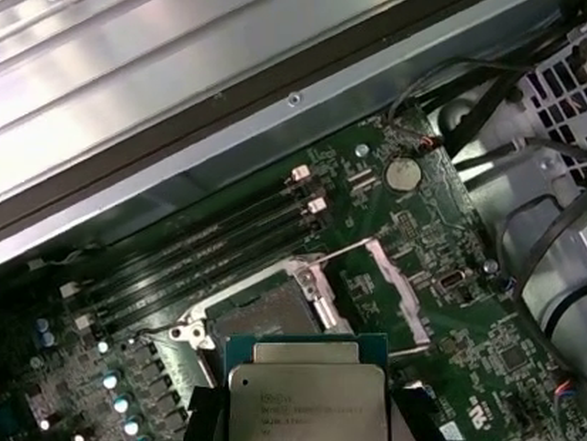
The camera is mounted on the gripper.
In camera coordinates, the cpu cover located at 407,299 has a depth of 0.320 m.
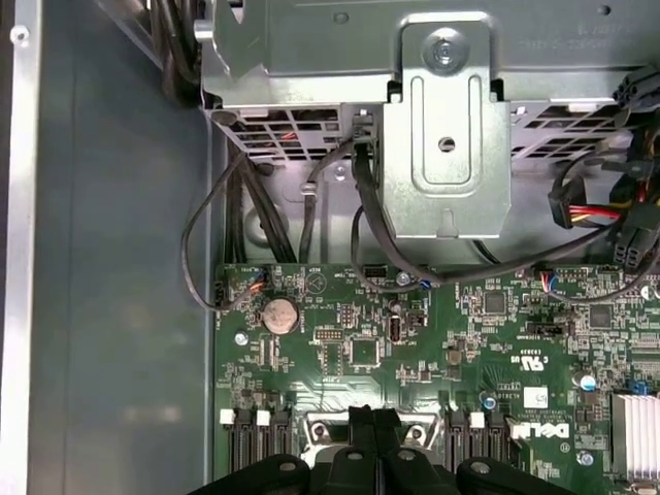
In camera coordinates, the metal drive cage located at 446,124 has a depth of 0.155 m.
